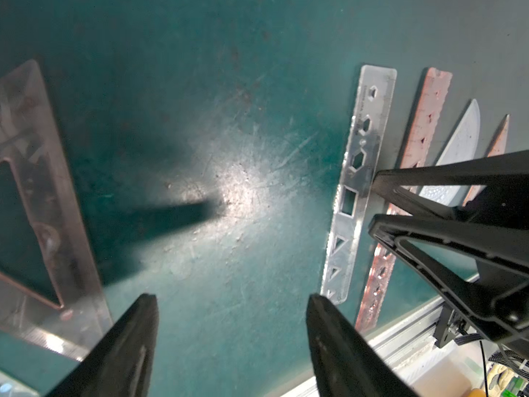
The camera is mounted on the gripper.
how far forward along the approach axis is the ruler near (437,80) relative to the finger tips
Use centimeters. 11.3 centimeters
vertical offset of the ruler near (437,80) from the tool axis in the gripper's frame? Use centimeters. 6.5 centimeters up
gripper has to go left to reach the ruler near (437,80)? no
